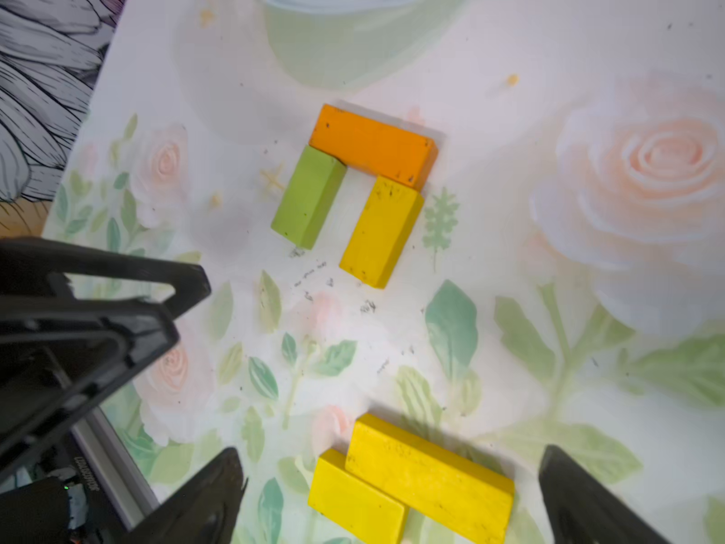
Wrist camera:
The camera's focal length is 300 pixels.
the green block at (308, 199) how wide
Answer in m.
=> 0.03
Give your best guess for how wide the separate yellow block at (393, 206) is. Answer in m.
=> 0.03
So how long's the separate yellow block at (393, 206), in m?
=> 0.06
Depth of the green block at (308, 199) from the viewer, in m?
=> 0.21
